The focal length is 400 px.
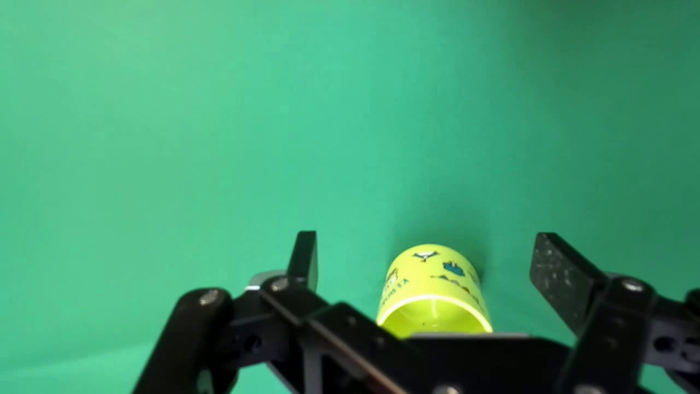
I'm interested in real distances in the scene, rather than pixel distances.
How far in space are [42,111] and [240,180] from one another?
0.692 ft

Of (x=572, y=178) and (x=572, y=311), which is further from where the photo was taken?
(x=572, y=178)

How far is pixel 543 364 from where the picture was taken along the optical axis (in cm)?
8.7

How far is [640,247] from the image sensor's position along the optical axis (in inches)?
12.94

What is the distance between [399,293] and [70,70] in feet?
1.190

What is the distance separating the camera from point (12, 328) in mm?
480

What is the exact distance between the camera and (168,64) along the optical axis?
35.7cm

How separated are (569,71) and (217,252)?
0.347 metres

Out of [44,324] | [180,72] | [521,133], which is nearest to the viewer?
[521,133]

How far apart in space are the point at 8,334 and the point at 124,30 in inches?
15.72

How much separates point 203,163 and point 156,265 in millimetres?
128

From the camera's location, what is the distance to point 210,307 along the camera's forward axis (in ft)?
0.335

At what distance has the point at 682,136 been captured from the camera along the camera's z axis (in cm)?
30.2

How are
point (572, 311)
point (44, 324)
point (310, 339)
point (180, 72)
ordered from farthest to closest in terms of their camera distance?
point (44, 324) → point (180, 72) → point (572, 311) → point (310, 339)

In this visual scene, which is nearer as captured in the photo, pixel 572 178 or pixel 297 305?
pixel 297 305

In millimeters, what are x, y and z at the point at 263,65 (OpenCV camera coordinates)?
(-76, -114, 343)

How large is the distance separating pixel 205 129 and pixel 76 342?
314 mm

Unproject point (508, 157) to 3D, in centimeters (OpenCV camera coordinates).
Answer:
(12.7, -3.3, 32.8)

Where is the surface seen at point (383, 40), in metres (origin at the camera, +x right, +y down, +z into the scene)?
(0.025, -0.127, 0.321)

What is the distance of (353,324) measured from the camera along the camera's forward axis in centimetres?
9.1

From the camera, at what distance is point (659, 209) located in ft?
1.044

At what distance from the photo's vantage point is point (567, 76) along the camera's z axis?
30.5 cm

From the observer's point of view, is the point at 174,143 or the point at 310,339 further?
the point at 174,143
